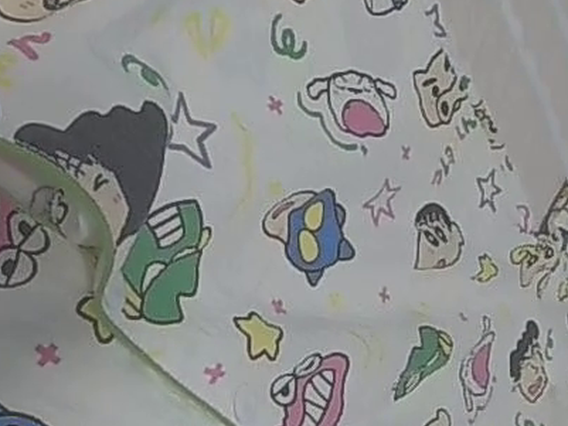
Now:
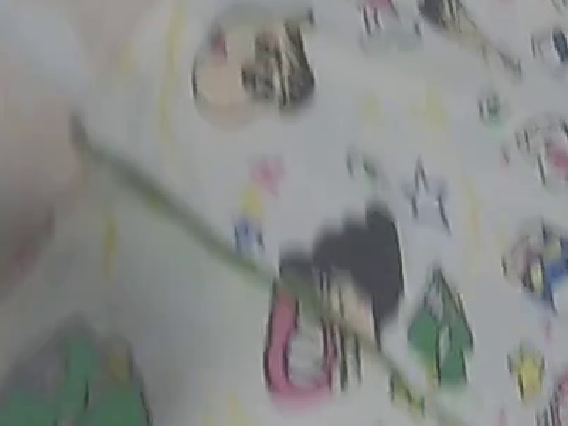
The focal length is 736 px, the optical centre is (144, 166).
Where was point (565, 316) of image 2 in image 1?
[333, 288]
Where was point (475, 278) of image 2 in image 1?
[228, 219]
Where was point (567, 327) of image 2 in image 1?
[333, 301]
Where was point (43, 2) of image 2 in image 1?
out of view
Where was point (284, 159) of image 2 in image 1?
out of view
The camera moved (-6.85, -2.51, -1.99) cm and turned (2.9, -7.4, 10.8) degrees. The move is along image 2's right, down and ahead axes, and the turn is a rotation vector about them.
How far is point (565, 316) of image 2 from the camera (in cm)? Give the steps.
Match in image 1: (333, 288)
Lens distortion: too large to triangulate
Depth ≈ 31.2 cm
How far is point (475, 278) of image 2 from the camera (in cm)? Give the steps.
Match in image 1: (228, 219)
Lens distortion: too large to triangulate
Depth ≈ 27.3 cm
